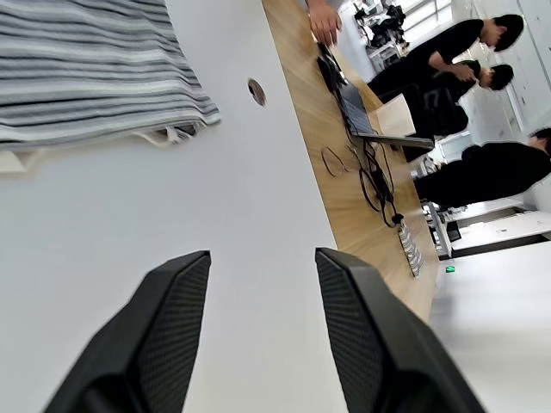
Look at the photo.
larger camera distance pixel (x=170, y=122) or the wooden desk at (x=344, y=146): the wooden desk at (x=344, y=146)
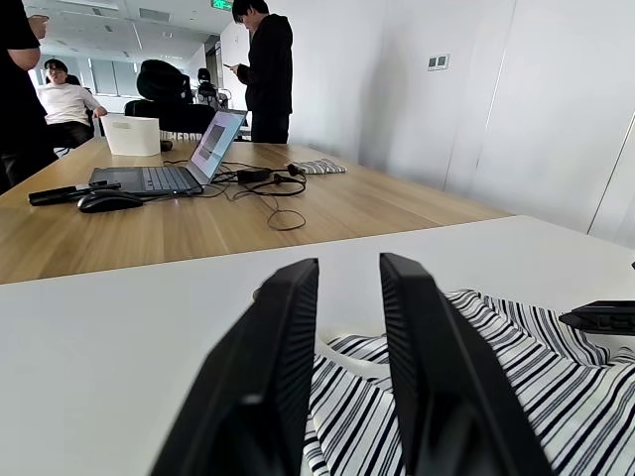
larger camera distance pixel (x=579, y=314) or pixel (x=144, y=459): pixel (x=579, y=314)
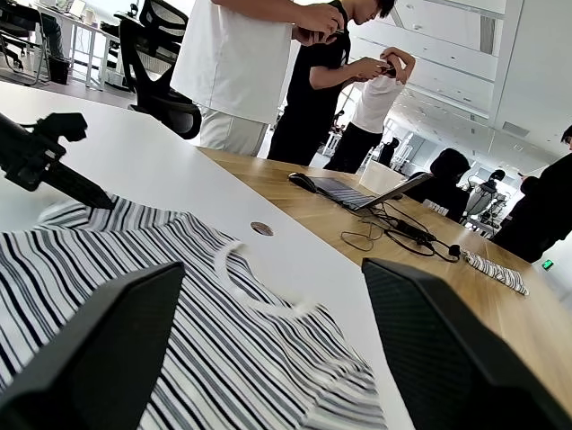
larger camera distance pixel (x=118, y=340) or pixel (x=119, y=156): pixel (x=119, y=156)
